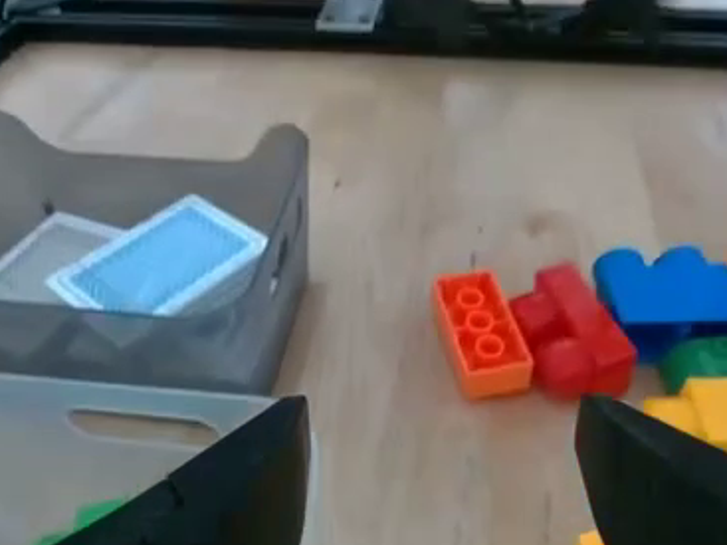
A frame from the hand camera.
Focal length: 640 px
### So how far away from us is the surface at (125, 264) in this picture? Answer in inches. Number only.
12.5

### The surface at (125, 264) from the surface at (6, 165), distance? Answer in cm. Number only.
11.1

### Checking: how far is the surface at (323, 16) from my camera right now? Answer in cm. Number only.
57.1

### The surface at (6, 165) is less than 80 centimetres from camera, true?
yep

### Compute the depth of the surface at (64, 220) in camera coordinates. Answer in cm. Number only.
37.5

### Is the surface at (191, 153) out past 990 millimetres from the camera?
nope

